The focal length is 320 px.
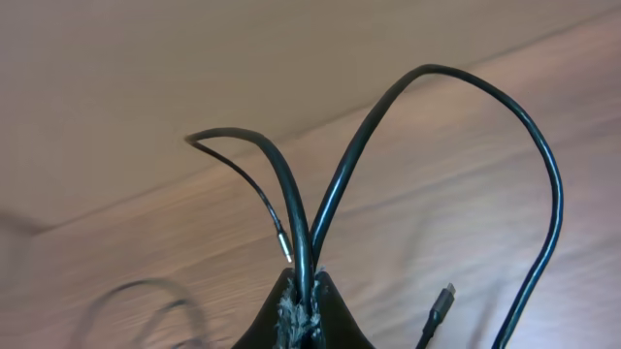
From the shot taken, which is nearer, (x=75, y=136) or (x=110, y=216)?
(x=75, y=136)

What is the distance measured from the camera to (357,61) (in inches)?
16.49

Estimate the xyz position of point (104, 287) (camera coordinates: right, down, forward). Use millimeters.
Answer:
(-336, 182, 506)

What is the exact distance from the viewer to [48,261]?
599mm

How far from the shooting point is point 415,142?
0.425m

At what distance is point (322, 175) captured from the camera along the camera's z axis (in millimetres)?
455

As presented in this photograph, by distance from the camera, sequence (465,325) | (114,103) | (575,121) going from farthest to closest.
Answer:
1. (114,103)
2. (575,121)
3. (465,325)

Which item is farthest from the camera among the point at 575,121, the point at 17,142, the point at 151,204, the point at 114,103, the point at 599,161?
the point at 151,204

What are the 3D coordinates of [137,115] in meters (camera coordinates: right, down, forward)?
(-0.248, -0.085, 0.446)

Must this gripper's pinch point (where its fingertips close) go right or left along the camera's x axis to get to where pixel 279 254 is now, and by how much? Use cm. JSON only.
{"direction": "left", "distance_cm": 4.0}

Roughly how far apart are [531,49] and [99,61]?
0.562 m

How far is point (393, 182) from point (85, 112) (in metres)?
0.429

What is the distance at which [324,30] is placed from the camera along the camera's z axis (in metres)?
0.380

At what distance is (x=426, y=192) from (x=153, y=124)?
392mm

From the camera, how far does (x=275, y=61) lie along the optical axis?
405 millimetres

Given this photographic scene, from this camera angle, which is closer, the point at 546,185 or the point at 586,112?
the point at 546,185

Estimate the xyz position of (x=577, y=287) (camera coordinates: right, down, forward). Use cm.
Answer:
(24.1, 10.2, 28.2)

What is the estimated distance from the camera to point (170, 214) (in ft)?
1.755

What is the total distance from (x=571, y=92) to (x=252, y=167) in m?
0.443

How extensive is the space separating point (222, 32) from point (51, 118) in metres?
0.278

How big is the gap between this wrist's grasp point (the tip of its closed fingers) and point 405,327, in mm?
271

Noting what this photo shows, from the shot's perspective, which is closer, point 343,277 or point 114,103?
point 343,277

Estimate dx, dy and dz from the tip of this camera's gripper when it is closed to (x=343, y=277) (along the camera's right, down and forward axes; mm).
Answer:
(39, 86, 272)

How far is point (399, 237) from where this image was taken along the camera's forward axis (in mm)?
368

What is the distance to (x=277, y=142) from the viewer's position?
1.716ft

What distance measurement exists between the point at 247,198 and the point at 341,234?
16.7 cm

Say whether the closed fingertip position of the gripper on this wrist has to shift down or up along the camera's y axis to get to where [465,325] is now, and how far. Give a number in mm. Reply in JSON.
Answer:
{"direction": "down", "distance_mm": 110}
